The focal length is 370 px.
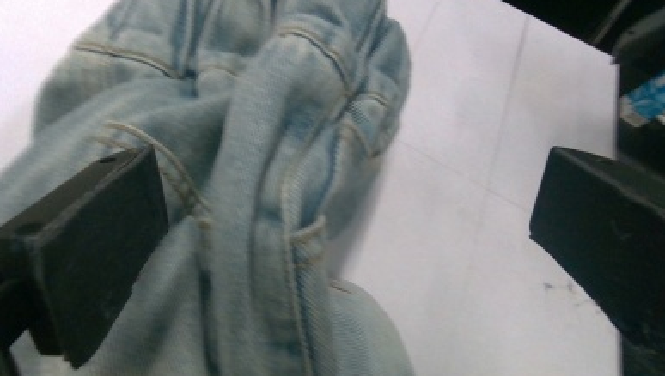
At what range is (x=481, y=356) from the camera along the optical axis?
0.212 metres

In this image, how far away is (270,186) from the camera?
106mm

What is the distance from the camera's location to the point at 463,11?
0.373 meters

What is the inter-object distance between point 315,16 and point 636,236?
0.105m

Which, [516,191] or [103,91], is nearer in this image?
[103,91]

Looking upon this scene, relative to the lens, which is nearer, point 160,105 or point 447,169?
point 160,105

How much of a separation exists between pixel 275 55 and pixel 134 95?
0.217 ft

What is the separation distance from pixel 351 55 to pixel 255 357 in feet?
0.327

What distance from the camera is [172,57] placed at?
0.546 feet

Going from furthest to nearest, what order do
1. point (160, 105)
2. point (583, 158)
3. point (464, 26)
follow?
point (464, 26) > point (160, 105) > point (583, 158)

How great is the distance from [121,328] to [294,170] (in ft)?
0.205

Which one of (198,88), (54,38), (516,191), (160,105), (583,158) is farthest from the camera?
(516,191)

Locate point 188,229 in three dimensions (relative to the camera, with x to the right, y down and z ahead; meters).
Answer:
(-0.053, 0.015, 0.136)

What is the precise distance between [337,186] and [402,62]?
0.251 feet

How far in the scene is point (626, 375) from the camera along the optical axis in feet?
0.756

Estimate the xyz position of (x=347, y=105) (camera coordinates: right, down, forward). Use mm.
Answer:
(6, -30, 135)

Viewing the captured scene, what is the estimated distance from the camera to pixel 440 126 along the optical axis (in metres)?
0.290

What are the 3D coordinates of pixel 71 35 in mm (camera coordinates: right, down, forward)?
(-172, -101, 242)

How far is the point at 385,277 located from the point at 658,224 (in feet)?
0.536

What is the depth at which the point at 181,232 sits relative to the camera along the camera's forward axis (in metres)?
0.133

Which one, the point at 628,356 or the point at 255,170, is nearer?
the point at 255,170

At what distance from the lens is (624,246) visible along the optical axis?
0.069 m

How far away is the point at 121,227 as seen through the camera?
0.234 ft
